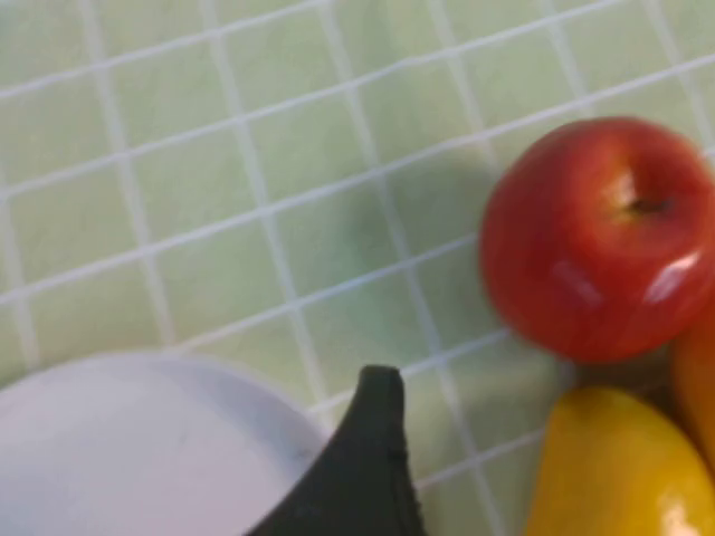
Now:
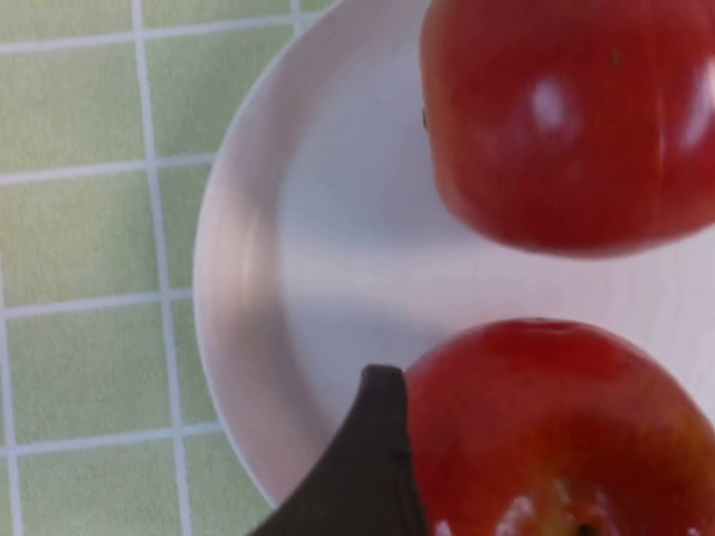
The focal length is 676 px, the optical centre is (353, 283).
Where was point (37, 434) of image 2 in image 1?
out of view
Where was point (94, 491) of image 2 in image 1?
out of view
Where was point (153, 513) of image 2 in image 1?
out of view
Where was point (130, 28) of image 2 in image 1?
out of view
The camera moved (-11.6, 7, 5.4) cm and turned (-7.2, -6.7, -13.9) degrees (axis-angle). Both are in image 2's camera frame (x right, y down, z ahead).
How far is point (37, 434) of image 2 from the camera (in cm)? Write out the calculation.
In image 1: out of view, so can't triangulate
Depth ~ 20.0 cm
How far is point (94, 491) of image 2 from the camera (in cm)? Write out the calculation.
In image 1: out of view, so can't triangulate
Depth ~ 19.9 cm
